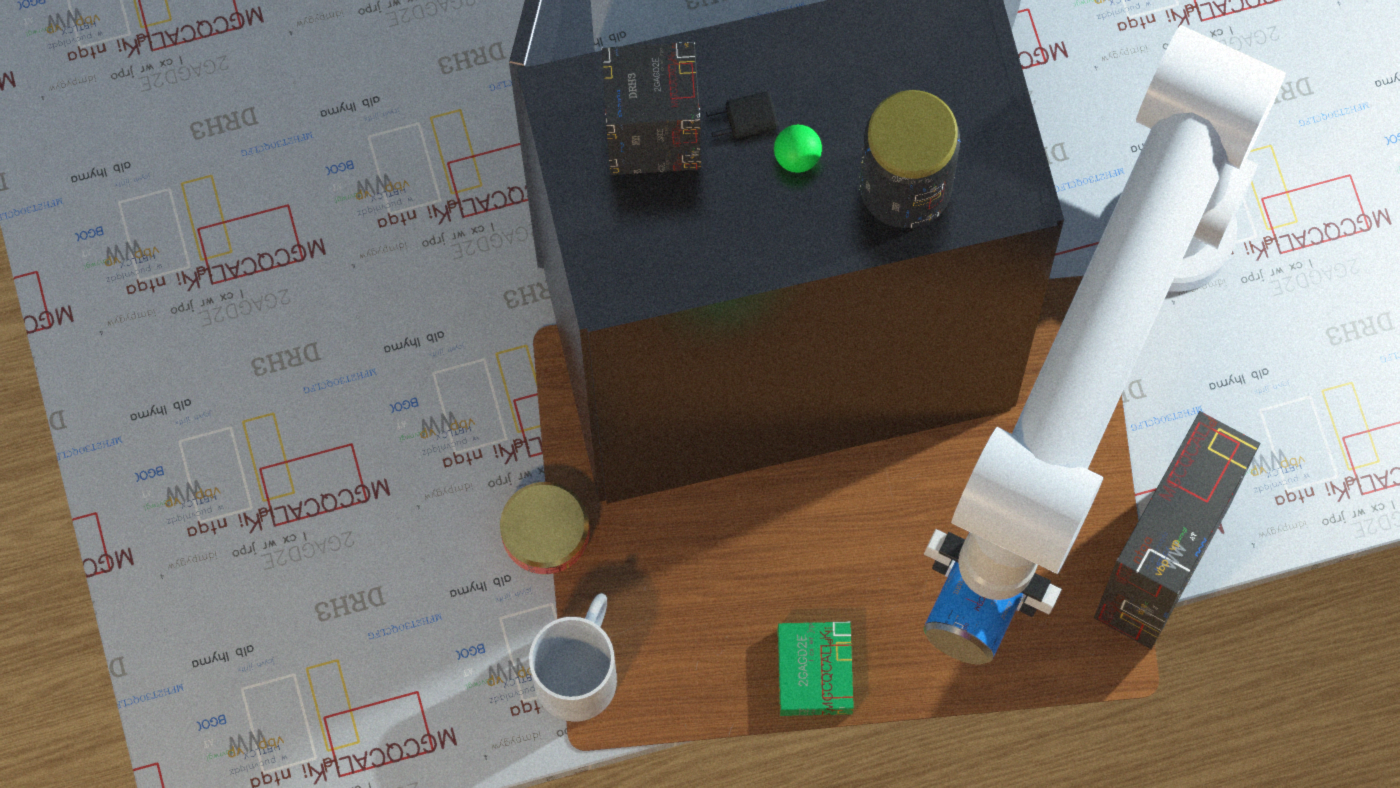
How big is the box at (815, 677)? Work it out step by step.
True span ≈ 8.8 cm
Opposite edges: (814, 622), (816, 714)
Span in the image = √((816 − 814)² + (714 − 622)²) = 92 px
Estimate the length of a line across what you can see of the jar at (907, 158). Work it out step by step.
True span ≈ 7.6 cm
Opposite edges: (862, 153), (956, 165)
Span in the image = √((956 − 862)² + (165 − 153)²) = 95 px
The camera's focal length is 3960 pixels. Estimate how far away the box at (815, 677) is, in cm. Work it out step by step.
Depth = focal length × true span / span in the image = 3960 × 8.8 / 92 = 378.8 cm
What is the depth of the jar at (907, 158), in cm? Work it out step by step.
Depth = focal length × true span / span in the image = 3960 × 7.6 / 95 = 316.8 cm
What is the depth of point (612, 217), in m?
3.31
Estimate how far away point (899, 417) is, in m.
3.77
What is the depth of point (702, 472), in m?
3.80
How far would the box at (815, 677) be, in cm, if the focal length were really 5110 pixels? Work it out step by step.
Depth = focal length × true span / span in the image = 5110 × 8.8 / 92 = 488.8 cm
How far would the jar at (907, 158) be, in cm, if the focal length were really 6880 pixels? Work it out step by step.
Depth = focal length × true span / span in the image = 6880 × 7.6 / 95 = 550.4 cm
